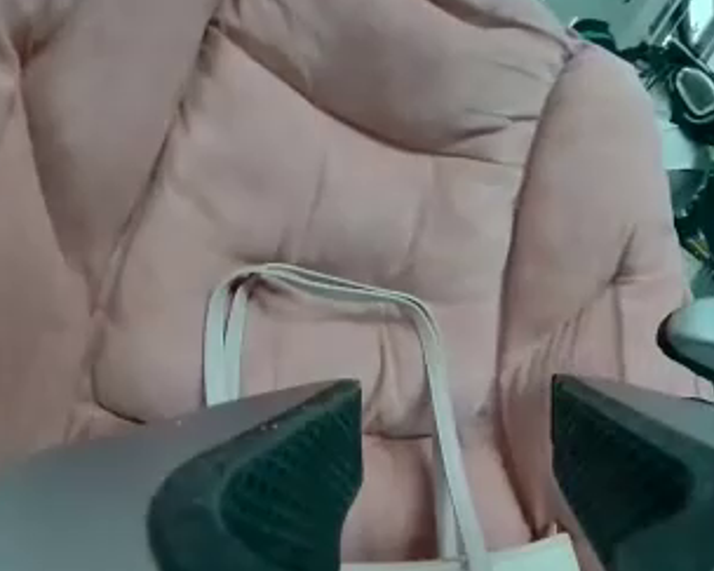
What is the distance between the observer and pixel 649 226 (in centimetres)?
30.5

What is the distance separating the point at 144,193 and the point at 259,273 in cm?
11.1

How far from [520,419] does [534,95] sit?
0.37m

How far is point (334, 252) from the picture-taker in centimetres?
34.2

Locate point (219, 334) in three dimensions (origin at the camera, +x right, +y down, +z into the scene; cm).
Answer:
(-10.7, 4.0, 29.0)

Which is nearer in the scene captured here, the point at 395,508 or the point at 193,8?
the point at 193,8

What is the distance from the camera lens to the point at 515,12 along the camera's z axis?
0.29m

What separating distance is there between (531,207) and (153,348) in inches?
15.18

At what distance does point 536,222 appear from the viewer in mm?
361

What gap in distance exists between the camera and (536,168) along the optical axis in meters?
0.37

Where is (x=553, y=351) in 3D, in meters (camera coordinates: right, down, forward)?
(0.203, 0.078, 0.347)

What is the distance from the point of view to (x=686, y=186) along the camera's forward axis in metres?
0.74

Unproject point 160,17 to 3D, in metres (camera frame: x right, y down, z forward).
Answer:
(-0.150, -0.174, 0.205)

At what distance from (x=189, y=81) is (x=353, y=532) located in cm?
40.5

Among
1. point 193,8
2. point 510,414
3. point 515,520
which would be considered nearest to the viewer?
point 193,8

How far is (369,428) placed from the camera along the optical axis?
0.37 m

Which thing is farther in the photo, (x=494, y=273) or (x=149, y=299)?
(x=494, y=273)

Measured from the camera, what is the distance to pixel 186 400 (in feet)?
0.92

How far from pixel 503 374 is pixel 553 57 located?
39.0cm

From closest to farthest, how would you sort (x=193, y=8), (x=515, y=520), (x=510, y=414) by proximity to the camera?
1. (x=193, y=8)
2. (x=515, y=520)
3. (x=510, y=414)

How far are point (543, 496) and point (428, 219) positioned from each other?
0.30 meters

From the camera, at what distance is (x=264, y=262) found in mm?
321
